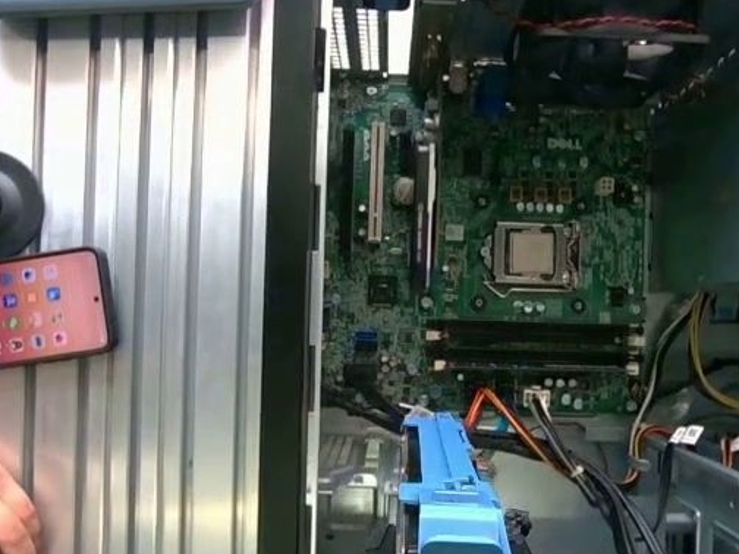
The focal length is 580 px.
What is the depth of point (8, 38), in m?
0.43
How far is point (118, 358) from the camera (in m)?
0.43
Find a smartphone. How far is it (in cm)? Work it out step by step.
Pixel: (35, 308)
Opposite edges: (16, 259), (32, 363)
Span in the image = sqrt((32 - 16)**2 + (363 - 259)**2) = 105 px
Real span ~ 7.7 cm
Distance = focal length * real span / span in the image = 580 * 7.7 / 105 = 42.5 cm
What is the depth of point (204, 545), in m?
0.44
